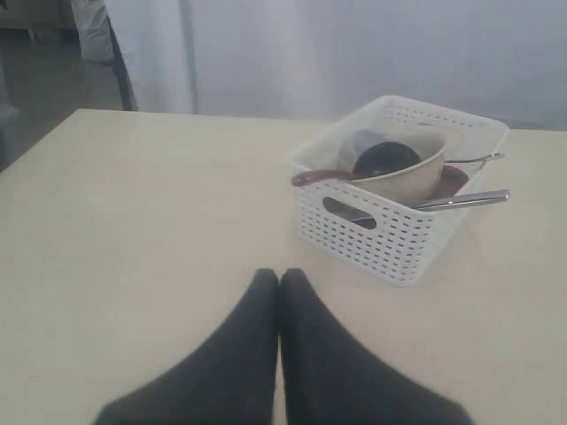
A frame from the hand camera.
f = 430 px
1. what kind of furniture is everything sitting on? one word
table
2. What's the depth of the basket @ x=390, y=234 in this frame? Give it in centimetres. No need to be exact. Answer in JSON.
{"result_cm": 37}
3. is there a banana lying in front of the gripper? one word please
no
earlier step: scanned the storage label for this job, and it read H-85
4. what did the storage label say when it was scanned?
the storage label read H-85.
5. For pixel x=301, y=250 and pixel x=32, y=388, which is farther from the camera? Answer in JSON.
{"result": "pixel x=301, y=250"}
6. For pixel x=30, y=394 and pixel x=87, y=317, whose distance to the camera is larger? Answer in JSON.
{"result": "pixel x=87, y=317"}
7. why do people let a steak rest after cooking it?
so it keeps its juices
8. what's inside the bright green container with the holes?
it's white, not green; it holds kitchenware
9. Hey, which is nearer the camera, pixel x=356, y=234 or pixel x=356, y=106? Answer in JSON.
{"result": "pixel x=356, y=234"}
